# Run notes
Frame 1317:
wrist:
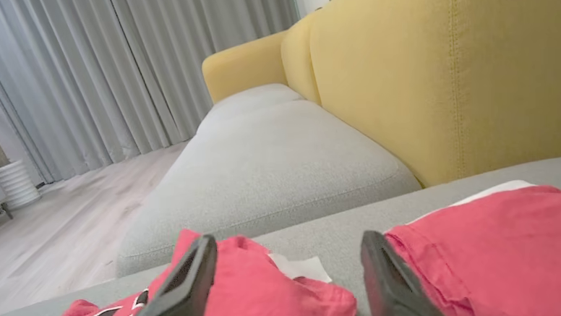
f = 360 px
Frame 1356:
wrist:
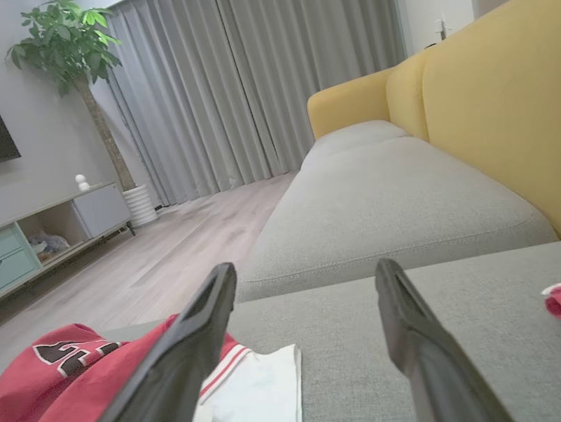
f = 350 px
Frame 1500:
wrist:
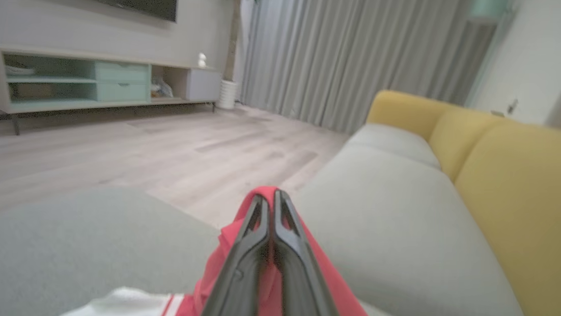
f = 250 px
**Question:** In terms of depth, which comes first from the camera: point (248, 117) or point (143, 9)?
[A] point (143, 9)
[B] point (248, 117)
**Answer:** [A] point (143, 9)

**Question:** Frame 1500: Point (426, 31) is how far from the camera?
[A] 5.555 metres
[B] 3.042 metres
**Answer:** [B] 3.042 metres

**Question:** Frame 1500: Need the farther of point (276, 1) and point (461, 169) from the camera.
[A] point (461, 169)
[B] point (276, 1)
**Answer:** [B] point (276, 1)

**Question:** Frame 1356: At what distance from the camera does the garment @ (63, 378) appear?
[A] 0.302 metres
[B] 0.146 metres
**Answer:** [A] 0.302 metres

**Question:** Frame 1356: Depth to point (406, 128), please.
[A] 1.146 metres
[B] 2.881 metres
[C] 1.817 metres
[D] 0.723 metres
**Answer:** [C] 1.817 metres

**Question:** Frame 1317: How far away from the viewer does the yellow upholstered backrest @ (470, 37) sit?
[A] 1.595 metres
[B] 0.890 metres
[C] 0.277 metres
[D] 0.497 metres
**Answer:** [D] 0.497 metres

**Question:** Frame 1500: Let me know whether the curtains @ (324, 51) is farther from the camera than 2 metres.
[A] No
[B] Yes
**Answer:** [B] Yes

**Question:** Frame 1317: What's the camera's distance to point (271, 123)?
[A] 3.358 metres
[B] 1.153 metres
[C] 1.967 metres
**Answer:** [B] 1.153 metres

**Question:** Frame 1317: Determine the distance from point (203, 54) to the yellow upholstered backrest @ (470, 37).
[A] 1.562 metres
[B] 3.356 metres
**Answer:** [B] 3.356 metres

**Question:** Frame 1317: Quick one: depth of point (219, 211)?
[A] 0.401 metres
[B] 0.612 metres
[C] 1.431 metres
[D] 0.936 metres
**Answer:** [B] 0.612 metres

